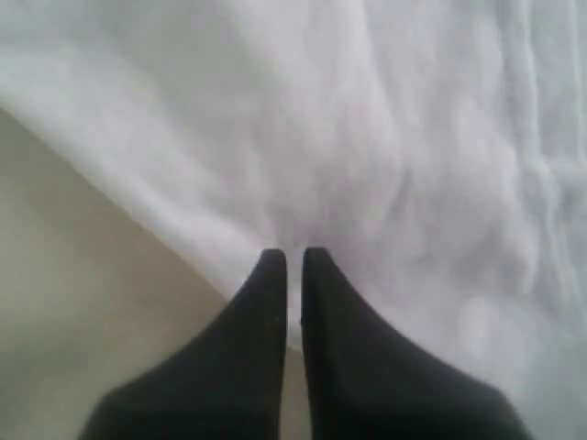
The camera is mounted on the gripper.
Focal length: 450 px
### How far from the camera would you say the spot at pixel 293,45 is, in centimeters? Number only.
12.3

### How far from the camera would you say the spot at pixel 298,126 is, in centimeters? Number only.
12.7

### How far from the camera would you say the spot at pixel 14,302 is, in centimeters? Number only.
13.8

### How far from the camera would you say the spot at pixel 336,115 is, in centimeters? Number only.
12.7

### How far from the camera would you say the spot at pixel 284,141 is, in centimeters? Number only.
12.9

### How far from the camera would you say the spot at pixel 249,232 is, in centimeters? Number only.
13.6

